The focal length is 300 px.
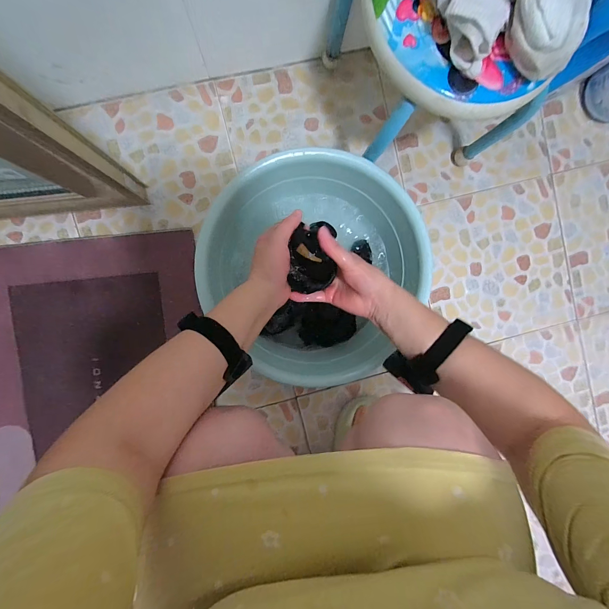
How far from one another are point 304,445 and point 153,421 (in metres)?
0.415

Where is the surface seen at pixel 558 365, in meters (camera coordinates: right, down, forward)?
(0.534, 0.129, 0.636)

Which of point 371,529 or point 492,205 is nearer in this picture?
point 371,529

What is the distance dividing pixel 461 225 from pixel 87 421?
2.173 ft

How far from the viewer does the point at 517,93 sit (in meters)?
0.343

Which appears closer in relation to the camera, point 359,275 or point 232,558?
point 232,558

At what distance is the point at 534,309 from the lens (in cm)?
63.3

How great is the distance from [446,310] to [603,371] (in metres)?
0.380

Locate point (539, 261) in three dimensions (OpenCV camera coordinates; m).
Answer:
(0.490, -0.090, 0.630)

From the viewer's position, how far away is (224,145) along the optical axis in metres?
0.556

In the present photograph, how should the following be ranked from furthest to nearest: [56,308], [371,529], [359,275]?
1. [56,308]
2. [359,275]
3. [371,529]

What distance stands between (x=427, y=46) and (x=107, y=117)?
0.537 m

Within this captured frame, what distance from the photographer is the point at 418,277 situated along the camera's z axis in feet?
1.575

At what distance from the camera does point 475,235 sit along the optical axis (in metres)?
0.613

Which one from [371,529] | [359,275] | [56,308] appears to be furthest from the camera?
[56,308]

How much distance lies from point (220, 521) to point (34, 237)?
59.8cm

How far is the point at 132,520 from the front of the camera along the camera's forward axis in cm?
19.3

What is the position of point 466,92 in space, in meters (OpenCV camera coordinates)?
(0.180, -0.236, 0.337)

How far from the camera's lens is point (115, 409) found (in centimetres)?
23.9

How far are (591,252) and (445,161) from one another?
37.3 cm

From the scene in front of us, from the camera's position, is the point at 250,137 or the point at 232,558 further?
the point at 250,137

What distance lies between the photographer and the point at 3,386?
55.3 cm

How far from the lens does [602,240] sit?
635 mm
